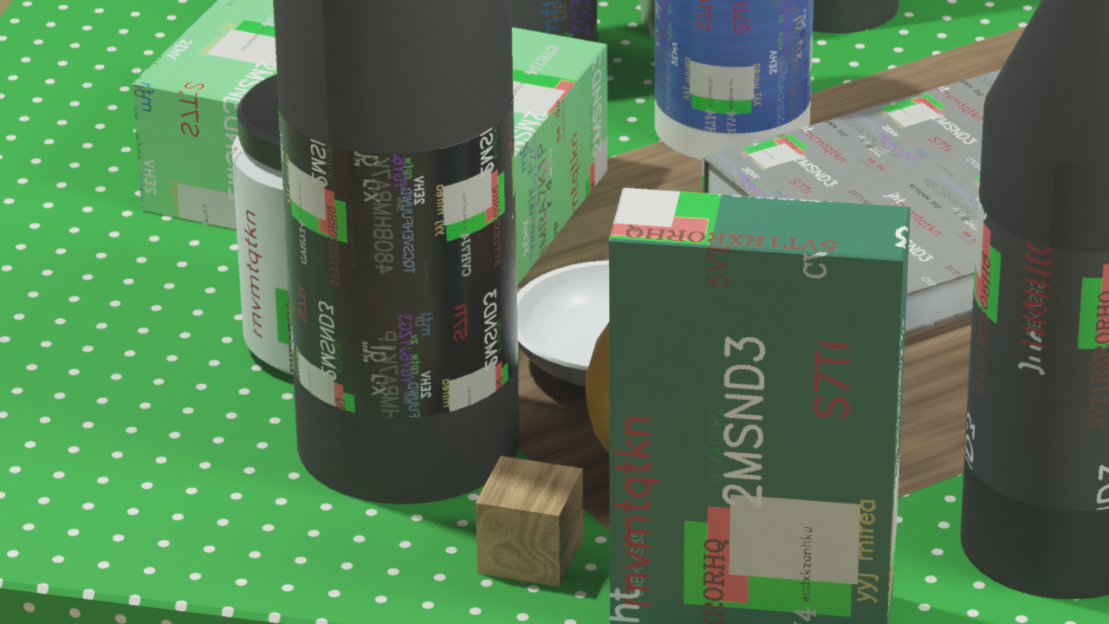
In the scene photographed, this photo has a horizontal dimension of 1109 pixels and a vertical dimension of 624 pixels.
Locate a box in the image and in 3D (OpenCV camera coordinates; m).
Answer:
(755,408), at (0.070, 0.034, 1.361)

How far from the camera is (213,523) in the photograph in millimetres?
1484

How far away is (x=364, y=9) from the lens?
138.0cm

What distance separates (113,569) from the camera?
4.784ft

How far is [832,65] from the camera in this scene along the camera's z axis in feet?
5.88

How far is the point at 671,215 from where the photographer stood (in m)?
1.35

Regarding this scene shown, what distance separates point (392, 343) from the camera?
1454 mm

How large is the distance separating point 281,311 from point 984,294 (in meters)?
0.31

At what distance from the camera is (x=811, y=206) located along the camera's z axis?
1.35 metres

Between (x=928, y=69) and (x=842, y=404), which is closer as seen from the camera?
(x=842, y=404)

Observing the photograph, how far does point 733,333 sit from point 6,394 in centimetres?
35.7

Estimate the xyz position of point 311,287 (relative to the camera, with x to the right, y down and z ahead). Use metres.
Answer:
(-0.092, -0.009, 1.458)

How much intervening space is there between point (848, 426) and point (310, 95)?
9.13 inches

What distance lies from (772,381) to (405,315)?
16.4 centimetres

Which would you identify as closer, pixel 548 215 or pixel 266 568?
pixel 266 568

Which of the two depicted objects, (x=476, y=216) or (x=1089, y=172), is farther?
(x=476, y=216)

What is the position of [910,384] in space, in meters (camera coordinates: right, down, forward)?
(0.143, 0.029, 1.561)

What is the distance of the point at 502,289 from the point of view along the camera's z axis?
4.818 feet
